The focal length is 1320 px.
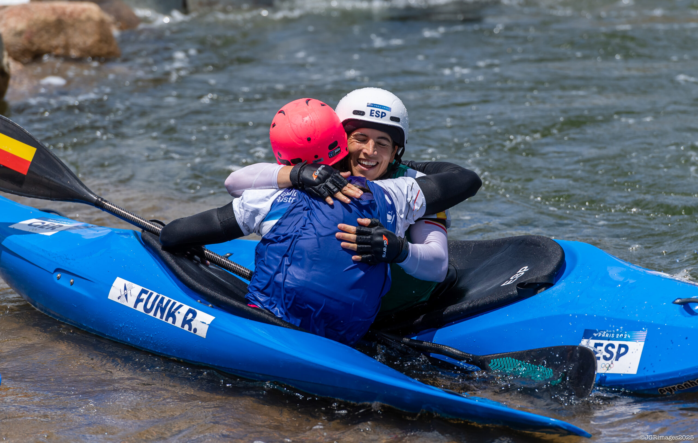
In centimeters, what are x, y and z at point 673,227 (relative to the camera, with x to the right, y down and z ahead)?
(224, 4, 912)

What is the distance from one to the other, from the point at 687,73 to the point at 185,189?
26.1 ft

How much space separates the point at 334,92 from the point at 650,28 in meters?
7.77

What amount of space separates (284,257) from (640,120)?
355 inches

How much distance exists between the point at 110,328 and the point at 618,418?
2474 millimetres

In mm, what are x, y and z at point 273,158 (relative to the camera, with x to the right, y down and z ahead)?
(-715, -596, 12570)

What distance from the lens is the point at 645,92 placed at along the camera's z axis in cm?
1537

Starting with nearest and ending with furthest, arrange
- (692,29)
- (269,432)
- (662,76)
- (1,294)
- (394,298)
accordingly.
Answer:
(269,432) → (394,298) → (1,294) → (662,76) → (692,29)

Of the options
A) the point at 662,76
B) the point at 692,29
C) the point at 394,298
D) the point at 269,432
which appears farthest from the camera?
the point at 692,29

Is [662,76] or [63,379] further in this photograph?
[662,76]

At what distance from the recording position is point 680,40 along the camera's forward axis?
20141mm

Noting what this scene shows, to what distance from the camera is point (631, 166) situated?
11375 mm

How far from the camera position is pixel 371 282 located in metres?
5.15

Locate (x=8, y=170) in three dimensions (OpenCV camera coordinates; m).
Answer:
(-1.83, -0.28, 7.10)

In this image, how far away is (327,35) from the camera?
947 inches

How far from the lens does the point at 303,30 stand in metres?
25.0

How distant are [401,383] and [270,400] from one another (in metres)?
0.71

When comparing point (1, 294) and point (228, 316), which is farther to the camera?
point (1, 294)

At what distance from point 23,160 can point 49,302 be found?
36.5 inches

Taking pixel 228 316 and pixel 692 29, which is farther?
pixel 692 29

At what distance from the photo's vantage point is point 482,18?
2616cm

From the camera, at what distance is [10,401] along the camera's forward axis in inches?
207

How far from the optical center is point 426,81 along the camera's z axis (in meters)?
17.3
